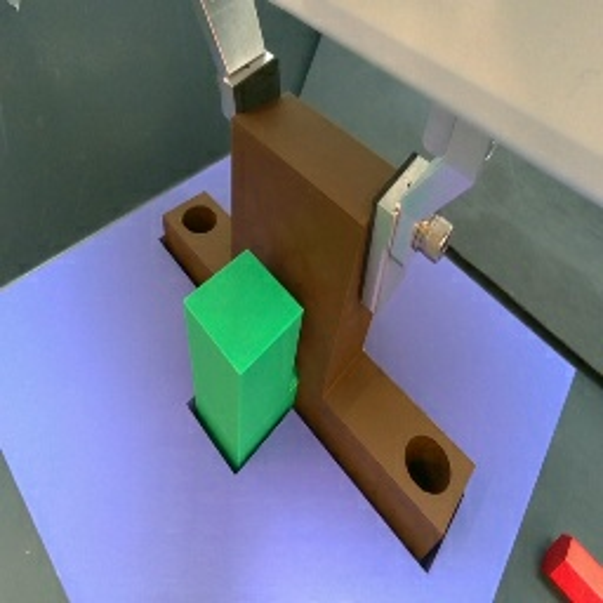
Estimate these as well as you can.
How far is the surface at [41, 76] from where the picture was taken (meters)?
approx. 0.224 meters
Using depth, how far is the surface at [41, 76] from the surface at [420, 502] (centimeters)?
approx. 27.4 centimeters
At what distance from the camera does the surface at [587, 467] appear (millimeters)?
approx. 240 millimeters
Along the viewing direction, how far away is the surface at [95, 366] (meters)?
approx. 0.167 meters
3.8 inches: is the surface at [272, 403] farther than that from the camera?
yes
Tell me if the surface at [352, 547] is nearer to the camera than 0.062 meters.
no
